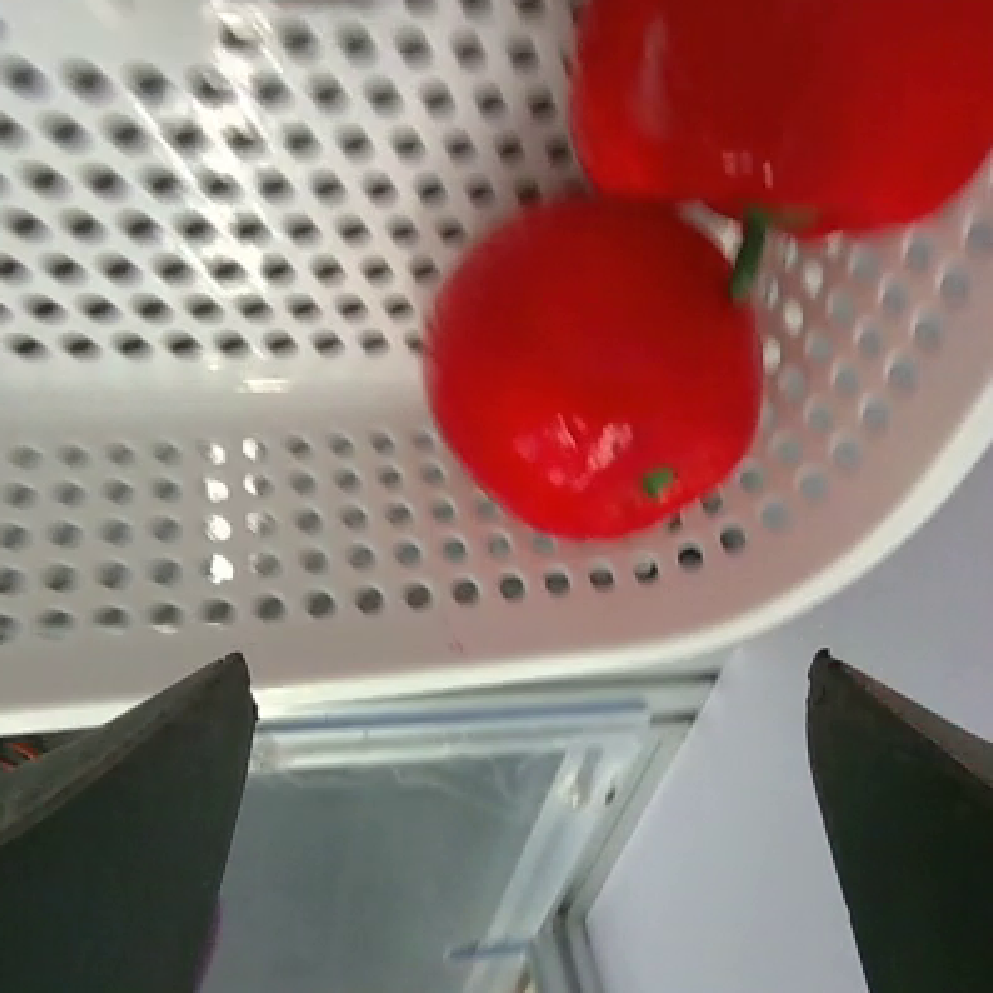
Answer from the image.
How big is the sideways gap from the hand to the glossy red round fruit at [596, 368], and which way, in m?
0.014 m to the right or so.

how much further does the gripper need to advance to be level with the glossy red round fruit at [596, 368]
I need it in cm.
Still 7.4 cm.

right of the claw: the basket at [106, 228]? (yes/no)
No.

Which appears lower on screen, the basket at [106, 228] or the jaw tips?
The jaw tips are lower in the photo.

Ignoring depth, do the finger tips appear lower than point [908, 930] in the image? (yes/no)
No.

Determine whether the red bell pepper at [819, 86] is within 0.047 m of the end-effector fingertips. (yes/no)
No.

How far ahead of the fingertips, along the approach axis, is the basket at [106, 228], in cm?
11.6 cm along the approach axis.

